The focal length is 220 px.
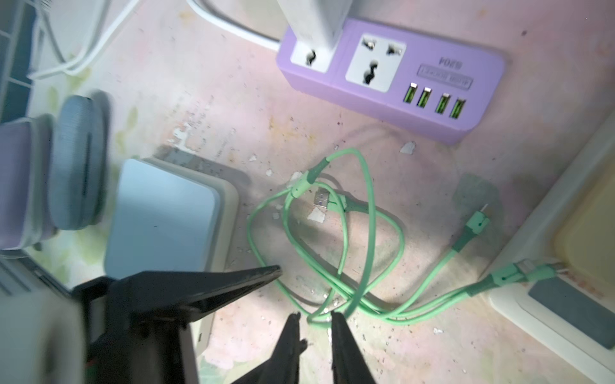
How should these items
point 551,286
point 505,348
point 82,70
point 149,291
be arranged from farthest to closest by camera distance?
point 82,70
point 505,348
point 551,286
point 149,291

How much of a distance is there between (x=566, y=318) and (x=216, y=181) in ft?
0.898

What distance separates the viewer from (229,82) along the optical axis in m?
0.233

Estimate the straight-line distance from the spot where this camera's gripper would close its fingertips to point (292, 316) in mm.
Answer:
12

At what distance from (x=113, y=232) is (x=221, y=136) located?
0.490 ft

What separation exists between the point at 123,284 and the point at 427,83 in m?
0.210

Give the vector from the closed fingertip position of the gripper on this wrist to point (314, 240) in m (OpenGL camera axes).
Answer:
(0.003, 0.014, -0.104)

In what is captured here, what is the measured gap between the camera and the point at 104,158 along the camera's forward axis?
28.9 centimetres

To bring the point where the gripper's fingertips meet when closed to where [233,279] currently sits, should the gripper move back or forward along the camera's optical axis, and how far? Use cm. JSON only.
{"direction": "forward", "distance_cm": 3.9}

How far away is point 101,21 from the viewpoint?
11.72 inches

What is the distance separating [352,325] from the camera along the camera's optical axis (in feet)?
0.615

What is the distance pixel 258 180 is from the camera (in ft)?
0.719

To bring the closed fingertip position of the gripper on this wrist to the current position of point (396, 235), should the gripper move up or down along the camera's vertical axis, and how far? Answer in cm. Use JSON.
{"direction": "up", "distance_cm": 2.3}

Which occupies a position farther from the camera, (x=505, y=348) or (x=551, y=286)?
(x=505, y=348)

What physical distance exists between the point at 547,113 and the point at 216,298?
0.256 meters

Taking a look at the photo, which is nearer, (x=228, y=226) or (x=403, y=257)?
(x=403, y=257)

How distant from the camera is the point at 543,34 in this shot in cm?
15.4

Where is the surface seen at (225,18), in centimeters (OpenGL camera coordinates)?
(-9.4, 18.6, -23.7)

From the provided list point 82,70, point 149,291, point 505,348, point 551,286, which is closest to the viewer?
point 149,291

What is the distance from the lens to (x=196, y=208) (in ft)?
0.651

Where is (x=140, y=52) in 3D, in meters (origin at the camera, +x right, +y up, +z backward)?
(-0.216, 0.174, -0.274)

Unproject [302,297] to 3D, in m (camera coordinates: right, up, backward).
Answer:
(-0.007, -0.086, -0.202)

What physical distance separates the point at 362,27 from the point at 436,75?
0.064m

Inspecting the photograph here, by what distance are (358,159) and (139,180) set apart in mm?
219

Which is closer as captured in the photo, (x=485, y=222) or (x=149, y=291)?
(x=149, y=291)

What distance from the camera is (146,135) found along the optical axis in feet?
0.879

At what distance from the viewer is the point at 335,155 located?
194 mm
